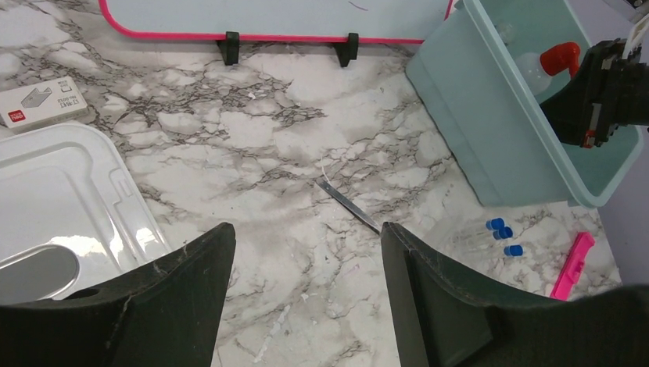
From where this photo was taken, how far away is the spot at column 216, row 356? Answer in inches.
11.6
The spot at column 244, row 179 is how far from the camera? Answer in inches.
13.6
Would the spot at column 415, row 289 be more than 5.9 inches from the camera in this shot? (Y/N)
N
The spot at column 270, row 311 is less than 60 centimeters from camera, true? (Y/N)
Y
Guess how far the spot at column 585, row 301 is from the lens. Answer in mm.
40
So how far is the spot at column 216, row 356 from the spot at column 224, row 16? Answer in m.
0.323
